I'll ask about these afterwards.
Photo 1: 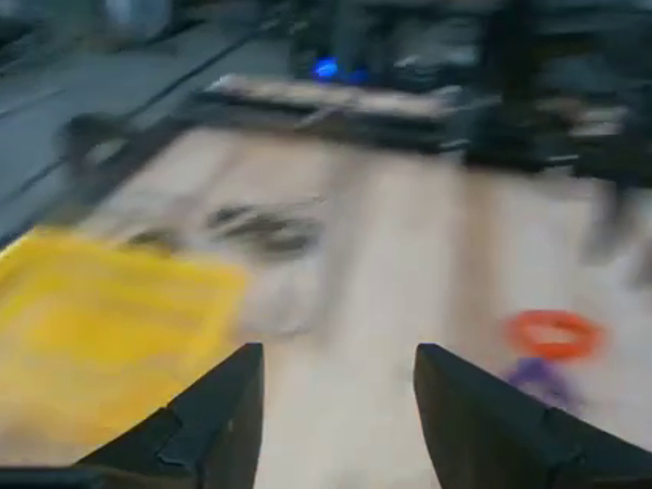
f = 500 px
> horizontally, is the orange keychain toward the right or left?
Right
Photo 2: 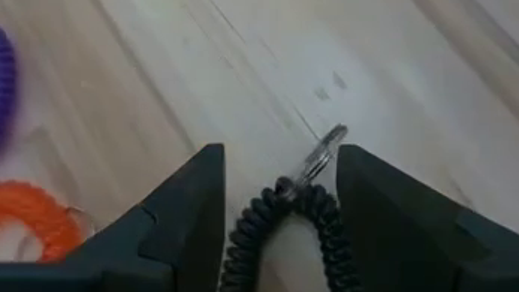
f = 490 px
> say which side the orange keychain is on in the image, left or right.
Left
